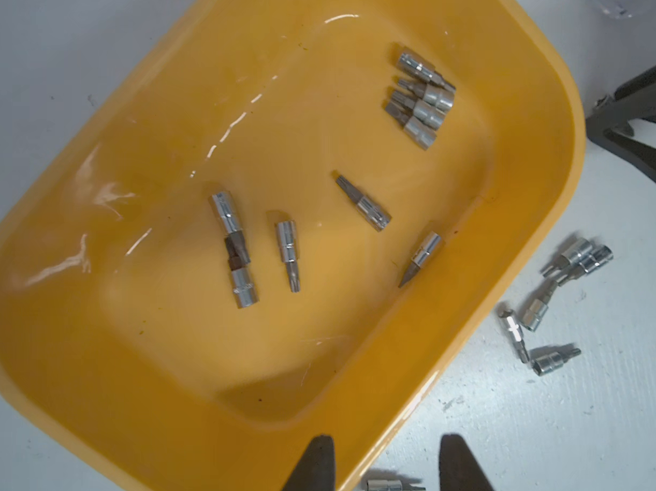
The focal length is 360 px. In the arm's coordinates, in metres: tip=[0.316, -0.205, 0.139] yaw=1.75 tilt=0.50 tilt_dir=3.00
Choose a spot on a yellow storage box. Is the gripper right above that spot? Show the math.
Yellow storage box: pixel (168, 342)
Where the gripper would land: (320, 320)
Error right in the image ~ -0.084 m
Error up in the image ~ -0.007 m
Image right, in the arm's axes = (cos(yaw), sin(yaw)) = (cos(1.75), sin(1.75)) = (-0.178, 0.984)
Image up, in the arm's axes = (-sin(yaw), cos(yaw)) = (-0.984, -0.178)
Move = error right * image right + error up * image up = -0.084 * (-0.178, 0.984) + (-0.007) * (-0.984, -0.178) = (0.022, -0.081) m
Goal = tip + move = (0.316, -0.205) + (0.022, -0.081) = (0.338, -0.286) m
Length of the move = sqrt(0.022**2 + (-0.081)**2) = 0.084 m
Lined up (within 0.02 m)? 0.084 >= 0.02, so no
